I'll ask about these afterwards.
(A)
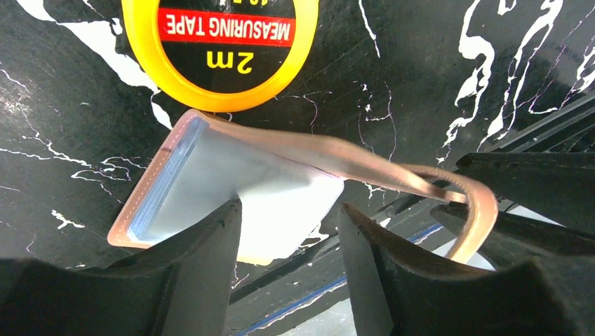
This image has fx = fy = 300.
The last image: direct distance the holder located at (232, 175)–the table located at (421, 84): 0.11 m
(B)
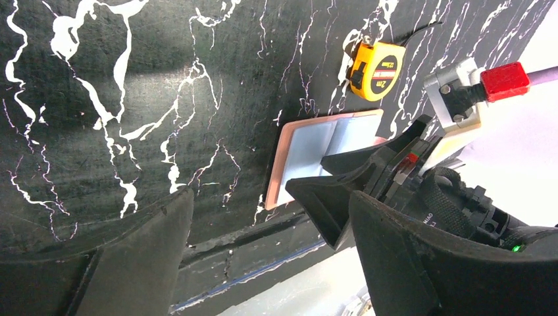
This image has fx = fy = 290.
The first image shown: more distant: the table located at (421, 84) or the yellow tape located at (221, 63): the table
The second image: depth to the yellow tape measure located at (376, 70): 0.27 m
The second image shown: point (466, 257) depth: 0.06 m
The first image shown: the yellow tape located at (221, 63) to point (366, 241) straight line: 0.07 m
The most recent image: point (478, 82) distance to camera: 0.16 m
